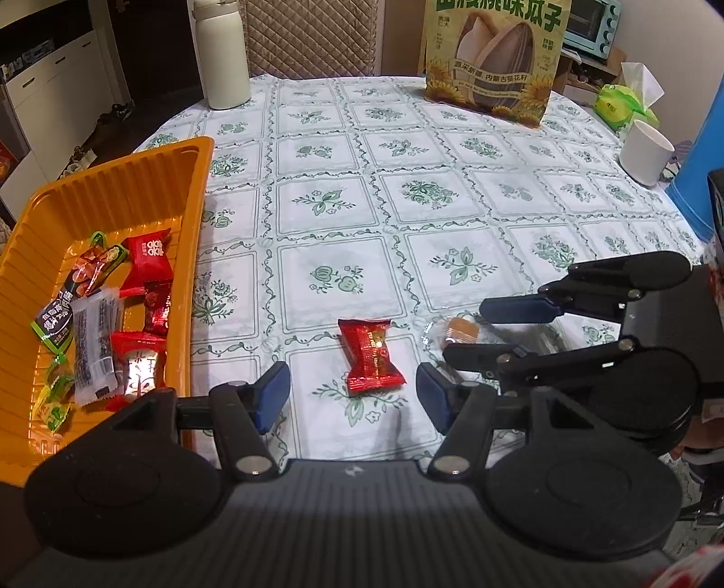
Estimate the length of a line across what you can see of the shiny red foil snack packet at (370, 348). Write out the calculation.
Real size ≈ 4.2 cm
Edge pixels: (367, 321), (376, 388)
Apparent size = sqrt((376 - 367)^2 + (388 - 321)^2) = 68 px
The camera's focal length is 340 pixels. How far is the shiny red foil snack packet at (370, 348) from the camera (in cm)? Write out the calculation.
Depth = focal length * real size / apparent size = 340 * 4.2 / 68 = 21.0 cm
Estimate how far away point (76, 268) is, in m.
0.208
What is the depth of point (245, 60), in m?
0.392
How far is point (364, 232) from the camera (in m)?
0.273
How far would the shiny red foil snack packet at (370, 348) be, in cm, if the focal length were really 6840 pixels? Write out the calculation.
Depth = focal length * real size / apparent size = 6840 * 4.2 / 68 = 422.5 cm
